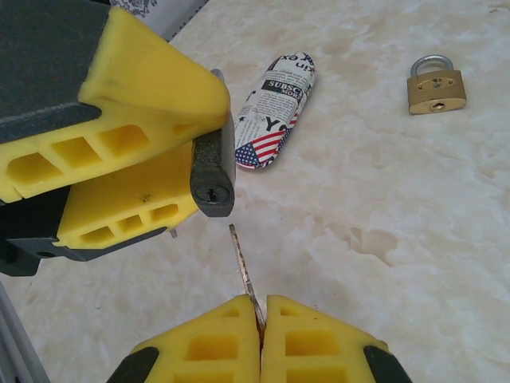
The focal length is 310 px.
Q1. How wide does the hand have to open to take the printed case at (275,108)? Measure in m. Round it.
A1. 0.06

